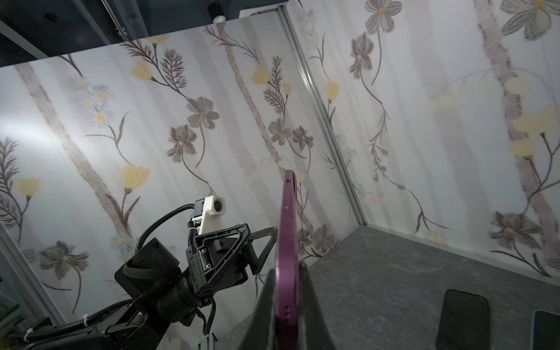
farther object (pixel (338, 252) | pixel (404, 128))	pixel (338, 252)
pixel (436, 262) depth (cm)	56.8
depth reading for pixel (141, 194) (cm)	62.8
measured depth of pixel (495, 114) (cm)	42.1
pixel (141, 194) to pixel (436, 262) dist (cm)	91.0
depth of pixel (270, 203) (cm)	79.5
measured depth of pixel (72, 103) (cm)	56.9
